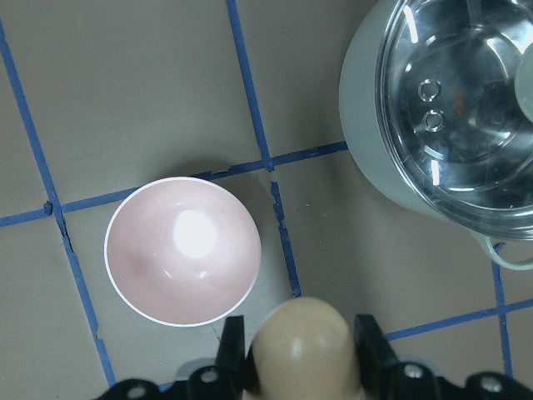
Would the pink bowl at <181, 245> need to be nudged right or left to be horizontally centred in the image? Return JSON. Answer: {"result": "right"}
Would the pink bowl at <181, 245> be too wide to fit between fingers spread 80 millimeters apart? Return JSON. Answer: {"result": true}
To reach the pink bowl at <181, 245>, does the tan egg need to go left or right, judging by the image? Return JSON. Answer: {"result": "left"}
